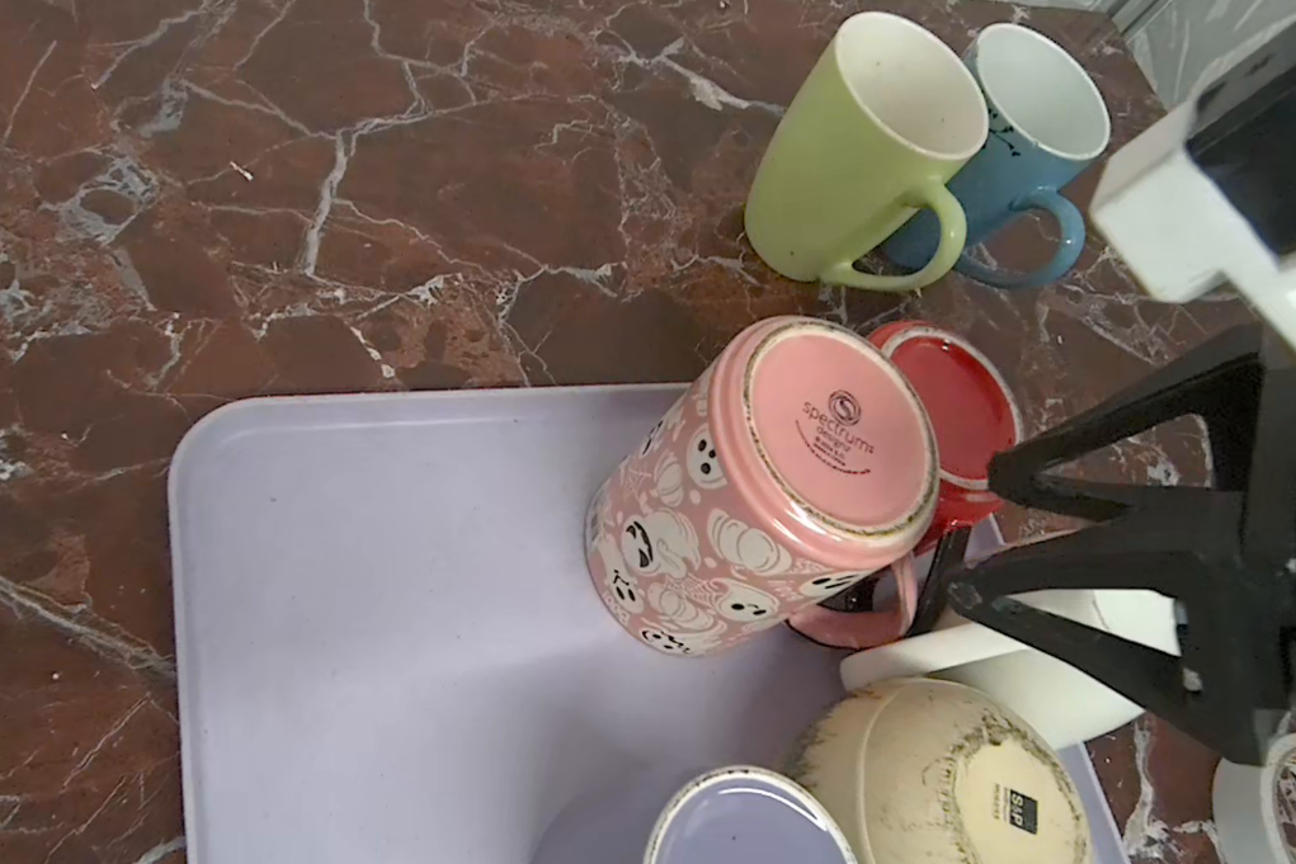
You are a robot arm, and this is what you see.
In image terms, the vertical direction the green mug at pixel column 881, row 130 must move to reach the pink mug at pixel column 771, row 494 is down.
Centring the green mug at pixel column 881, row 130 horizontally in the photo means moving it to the left.
